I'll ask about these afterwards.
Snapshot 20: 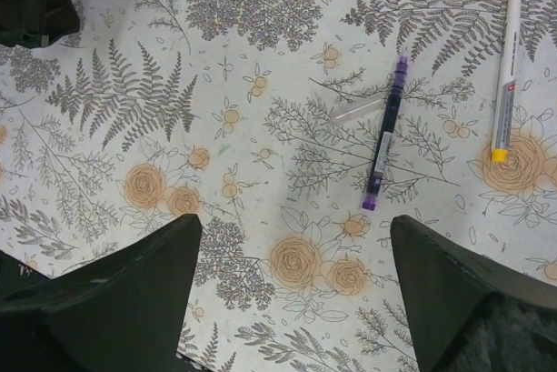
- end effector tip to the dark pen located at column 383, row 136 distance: 157 millimetres
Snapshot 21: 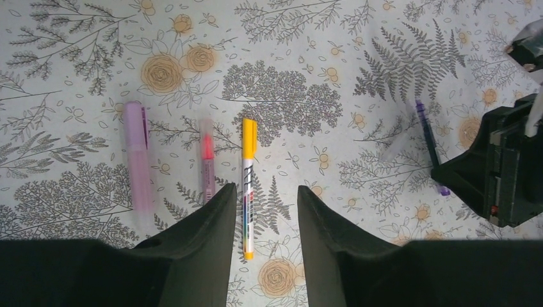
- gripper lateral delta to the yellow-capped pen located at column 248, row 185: 23 millimetres left
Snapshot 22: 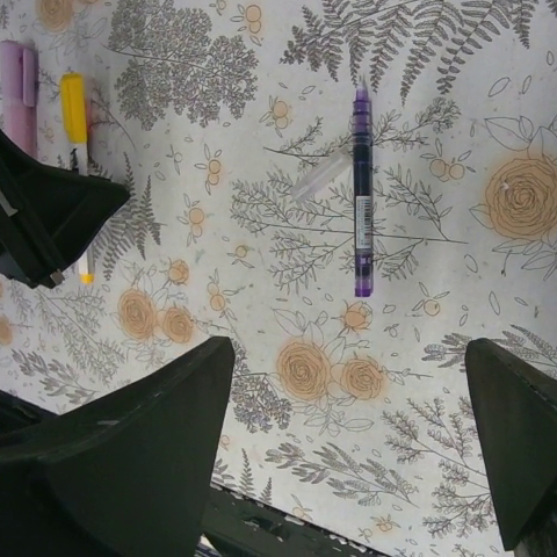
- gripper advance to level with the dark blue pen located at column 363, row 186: 142 millimetres
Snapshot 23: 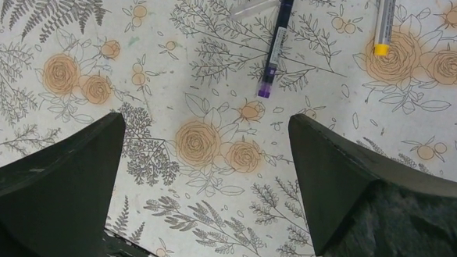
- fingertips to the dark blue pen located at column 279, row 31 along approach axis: 121 millimetres
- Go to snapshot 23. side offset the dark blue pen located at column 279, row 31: 58 millimetres right
